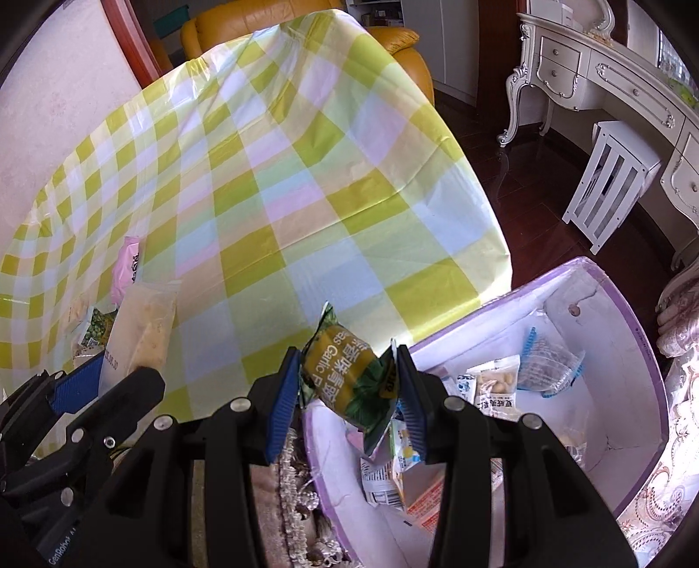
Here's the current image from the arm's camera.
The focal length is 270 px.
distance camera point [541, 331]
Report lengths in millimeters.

Looks like 269 mm.

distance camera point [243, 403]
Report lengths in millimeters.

Looks like 76 mm.

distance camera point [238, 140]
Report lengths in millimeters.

Looks like 323 mm.

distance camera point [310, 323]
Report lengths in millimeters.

Looks like 183 mm.

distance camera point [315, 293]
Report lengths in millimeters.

Looks like 194 mm.

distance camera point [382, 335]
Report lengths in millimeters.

Looks like 171 mm.

